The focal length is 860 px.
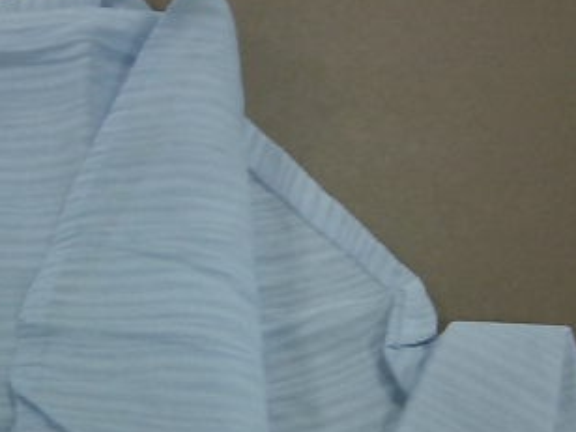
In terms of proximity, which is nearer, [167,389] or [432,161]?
[167,389]

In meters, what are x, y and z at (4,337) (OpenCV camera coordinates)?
(-0.093, 0.040, 0.275)

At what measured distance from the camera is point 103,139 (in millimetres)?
315

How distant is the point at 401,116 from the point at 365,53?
1.24 inches

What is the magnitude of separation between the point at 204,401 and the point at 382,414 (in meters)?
0.06

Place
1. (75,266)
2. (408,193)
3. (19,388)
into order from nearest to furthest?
(19,388)
(75,266)
(408,193)

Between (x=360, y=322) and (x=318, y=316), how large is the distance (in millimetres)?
14

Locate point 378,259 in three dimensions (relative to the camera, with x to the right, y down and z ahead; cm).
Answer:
(3.1, 1.5, 30.3)

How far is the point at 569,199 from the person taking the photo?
1.054 feet

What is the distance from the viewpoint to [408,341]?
287 mm

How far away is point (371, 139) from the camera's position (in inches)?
12.87

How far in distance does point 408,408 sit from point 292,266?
0.06 metres

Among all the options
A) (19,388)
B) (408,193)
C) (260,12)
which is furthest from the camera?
(260,12)

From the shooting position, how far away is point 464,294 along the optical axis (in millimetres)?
300

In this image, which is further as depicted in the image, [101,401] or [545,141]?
[545,141]

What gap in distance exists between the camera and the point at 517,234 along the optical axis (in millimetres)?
312

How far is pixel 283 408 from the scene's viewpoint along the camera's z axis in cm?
27.2

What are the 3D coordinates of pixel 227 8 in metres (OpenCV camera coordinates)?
(-0.024, -0.078, 0.337)

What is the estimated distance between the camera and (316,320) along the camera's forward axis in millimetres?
289

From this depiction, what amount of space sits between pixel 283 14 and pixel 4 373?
0.585 ft

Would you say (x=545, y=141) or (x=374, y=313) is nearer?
(x=374, y=313)

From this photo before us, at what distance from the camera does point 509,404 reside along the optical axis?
0.28m

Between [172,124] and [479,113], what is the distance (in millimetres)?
115
